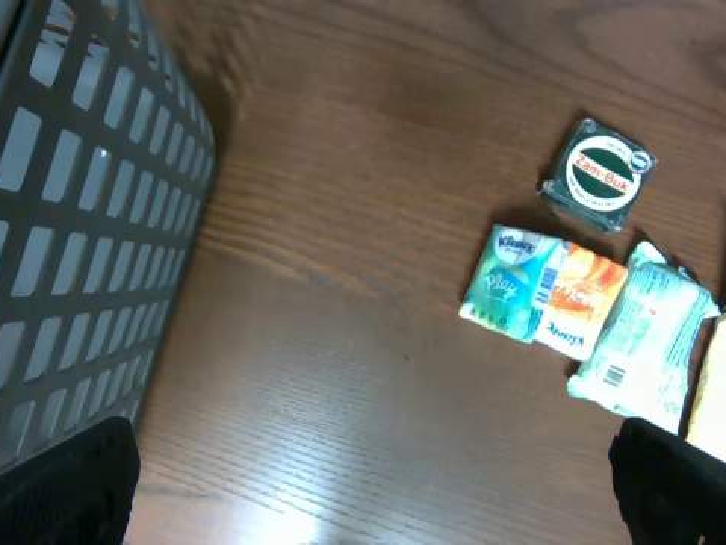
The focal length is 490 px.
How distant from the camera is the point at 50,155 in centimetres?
17.5

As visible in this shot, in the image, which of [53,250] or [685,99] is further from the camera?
[685,99]

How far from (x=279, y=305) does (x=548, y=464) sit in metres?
0.241

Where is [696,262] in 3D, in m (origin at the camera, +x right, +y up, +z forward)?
(0.260, 0.008, 0.376)

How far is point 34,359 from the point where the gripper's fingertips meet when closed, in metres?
0.174

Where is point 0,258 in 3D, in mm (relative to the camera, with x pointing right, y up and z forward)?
(-122, 5, 165)

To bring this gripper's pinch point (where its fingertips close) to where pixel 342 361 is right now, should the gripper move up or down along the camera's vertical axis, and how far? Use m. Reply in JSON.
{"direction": "down", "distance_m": 0.035}

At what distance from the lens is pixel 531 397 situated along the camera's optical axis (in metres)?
0.376

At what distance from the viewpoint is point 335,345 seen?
1.254 feet

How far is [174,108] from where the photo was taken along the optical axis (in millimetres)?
275

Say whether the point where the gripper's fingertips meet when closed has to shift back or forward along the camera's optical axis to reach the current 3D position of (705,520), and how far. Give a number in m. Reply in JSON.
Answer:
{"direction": "back", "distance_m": 0.030}

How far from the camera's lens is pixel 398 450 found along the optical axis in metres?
0.378

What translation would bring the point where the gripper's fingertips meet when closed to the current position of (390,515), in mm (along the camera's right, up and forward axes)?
(21, -153, 281)

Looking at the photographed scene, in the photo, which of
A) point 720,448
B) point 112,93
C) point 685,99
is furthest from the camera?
point 685,99

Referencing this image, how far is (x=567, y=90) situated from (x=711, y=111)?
0.115m

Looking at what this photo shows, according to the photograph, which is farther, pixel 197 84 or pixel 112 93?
pixel 197 84

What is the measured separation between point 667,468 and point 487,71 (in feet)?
1.210

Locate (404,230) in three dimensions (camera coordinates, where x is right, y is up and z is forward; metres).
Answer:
(0.033, 0.032, 0.384)

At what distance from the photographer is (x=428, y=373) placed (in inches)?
14.93

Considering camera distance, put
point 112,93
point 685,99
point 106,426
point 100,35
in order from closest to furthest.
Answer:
point 106,426 → point 100,35 → point 112,93 → point 685,99

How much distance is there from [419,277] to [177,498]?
0.255 meters

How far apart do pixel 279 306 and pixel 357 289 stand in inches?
2.47

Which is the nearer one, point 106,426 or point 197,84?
point 106,426

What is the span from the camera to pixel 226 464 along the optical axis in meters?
0.381

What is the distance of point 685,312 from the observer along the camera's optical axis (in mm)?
342

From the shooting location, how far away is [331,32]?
392 millimetres
